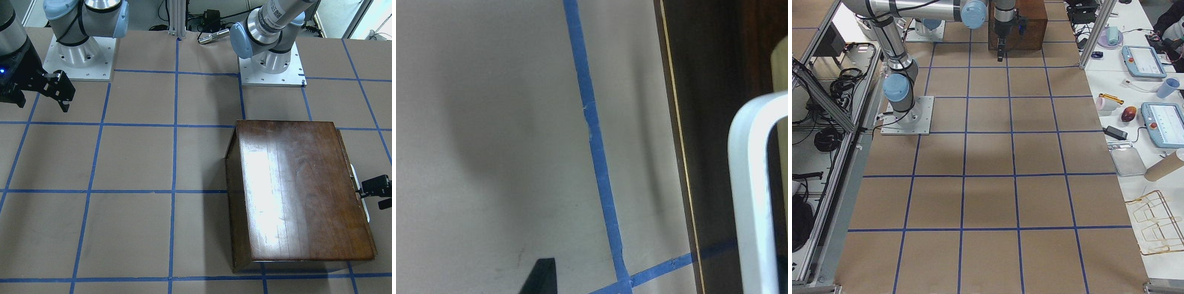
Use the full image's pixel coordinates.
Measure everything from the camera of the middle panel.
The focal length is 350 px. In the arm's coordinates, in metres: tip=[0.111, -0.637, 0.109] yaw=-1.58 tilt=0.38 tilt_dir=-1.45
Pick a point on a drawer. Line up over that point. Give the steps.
Drawer: at (713, 109)
Where the gripper would land: (595, 207)
Error right in the image ≈ 0.061 m
Error up in the image ≈ 0.073 m
Image right, in the arm's axes = (cos(yaw), sin(yaw)) = (cos(-1.58), sin(-1.58)) = (-0.009, -1.000)
Image up, in the arm's axes = (-sin(yaw), cos(yaw)) = (1.000, -0.009)
Move = error right × image right + error up × image up = 0.061 × (-0.009, -1.000) + 0.073 × (1.000, -0.009) = (0.072, -0.062) m
New position = tip + move = (0.111, -0.637) + (0.072, -0.062) = (0.183, -0.699) m
Distance to move = √(0.072² + (-0.062)²) = 0.095 m
Lined up to begin with (within 0.02 m)? 0.095 ≥ 0.02, so no
